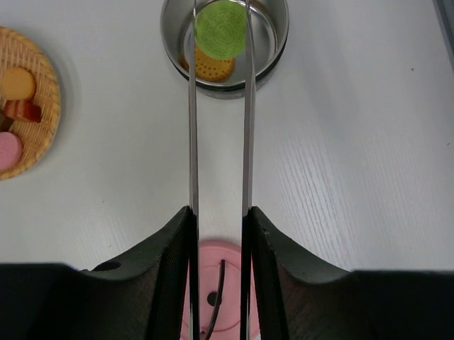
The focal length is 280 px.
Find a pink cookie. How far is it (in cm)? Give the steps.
Pixel: (10, 142)
Opposite edges: (11, 133), (11, 167)
Span in the image = 167 − 133 = 34 px
Physical span ≈ 4.0 cm
Depth = focal length × physical span / span in the image = 280 × 4.0 / 34 = 32.9 cm
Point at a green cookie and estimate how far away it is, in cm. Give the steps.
Pixel: (221, 21)
Opposite edges: (196, 30), (245, 30)
Span in the image = 245 − 196 = 49 px
Physical span ≈ 3.7 cm
Depth = focal length × physical span / span in the image = 280 × 3.7 / 49 = 21.1 cm
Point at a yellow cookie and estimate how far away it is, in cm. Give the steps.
Pixel: (18, 81)
Opposite edges: (18, 67), (18, 99)
Span in the image = 99 − 67 = 32 px
Physical span ≈ 3.6 cm
Depth = focal length × physical span / span in the image = 280 × 3.6 / 32 = 31.5 cm
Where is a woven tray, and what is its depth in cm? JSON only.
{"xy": [19, 52], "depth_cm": 31.4}
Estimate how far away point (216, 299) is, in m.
0.309
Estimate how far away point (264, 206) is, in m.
0.314
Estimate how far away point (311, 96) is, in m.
0.306
